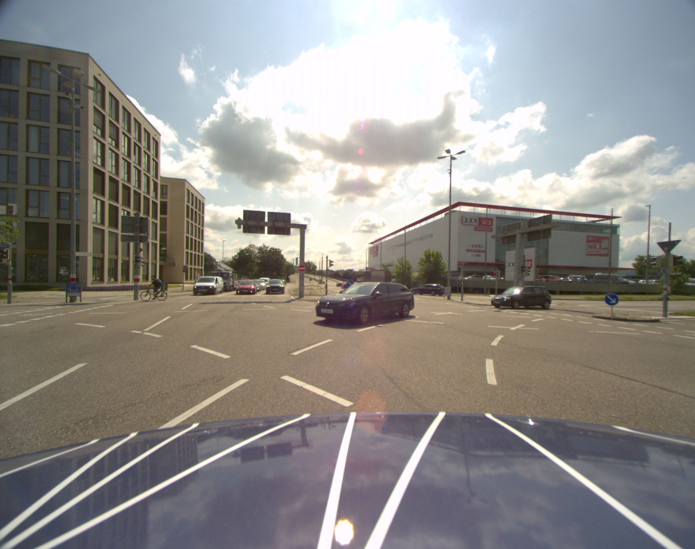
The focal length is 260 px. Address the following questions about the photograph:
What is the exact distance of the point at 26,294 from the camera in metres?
23.7

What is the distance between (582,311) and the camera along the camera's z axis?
51.9 ft

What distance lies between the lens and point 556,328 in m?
9.42

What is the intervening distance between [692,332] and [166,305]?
80.5 ft

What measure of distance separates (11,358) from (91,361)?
1.87 meters

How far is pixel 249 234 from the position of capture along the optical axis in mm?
20779

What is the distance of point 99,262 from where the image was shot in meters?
33.3

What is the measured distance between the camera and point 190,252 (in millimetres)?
62260

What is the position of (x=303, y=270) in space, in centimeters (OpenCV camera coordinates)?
(-343, -30, 2093)

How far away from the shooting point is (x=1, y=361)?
537 cm

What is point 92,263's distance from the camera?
31.3m

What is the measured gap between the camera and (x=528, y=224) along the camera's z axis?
67.1 ft

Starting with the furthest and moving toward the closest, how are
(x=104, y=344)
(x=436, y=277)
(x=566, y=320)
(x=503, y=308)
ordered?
(x=436, y=277)
(x=503, y=308)
(x=566, y=320)
(x=104, y=344)

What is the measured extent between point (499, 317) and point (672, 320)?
8.05 metres

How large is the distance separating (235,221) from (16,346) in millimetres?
14515

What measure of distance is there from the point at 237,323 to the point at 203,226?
7219 cm

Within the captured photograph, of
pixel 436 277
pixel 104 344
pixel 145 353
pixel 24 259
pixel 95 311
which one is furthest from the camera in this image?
pixel 436 277

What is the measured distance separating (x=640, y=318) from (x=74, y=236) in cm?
4858

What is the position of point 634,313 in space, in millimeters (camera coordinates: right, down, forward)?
(16424, 2255, 14526)

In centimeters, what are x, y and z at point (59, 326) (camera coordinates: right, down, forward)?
(-973, 177, 910)

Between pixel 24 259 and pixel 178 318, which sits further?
pixel 24 259

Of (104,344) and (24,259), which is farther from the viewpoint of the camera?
(24,259)
